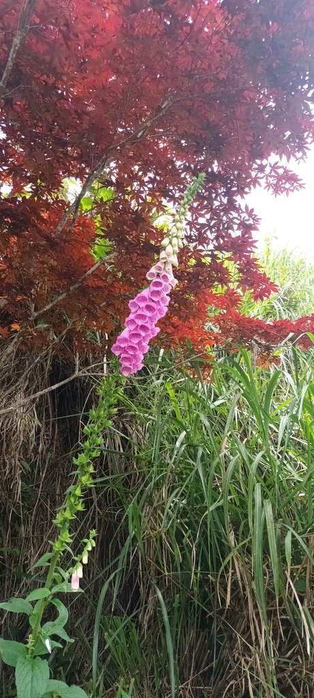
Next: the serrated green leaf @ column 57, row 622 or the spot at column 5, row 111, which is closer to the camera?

The serrated green leaf @ column 57, row 622 is closest.

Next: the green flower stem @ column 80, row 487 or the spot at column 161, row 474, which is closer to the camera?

The green flower stem @ column 80, row 487 is closest.

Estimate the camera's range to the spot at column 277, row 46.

About 1.061 m.

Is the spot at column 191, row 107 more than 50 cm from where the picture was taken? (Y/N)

Y

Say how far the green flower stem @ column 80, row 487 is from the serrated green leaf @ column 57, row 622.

Looks like 0.261 m.

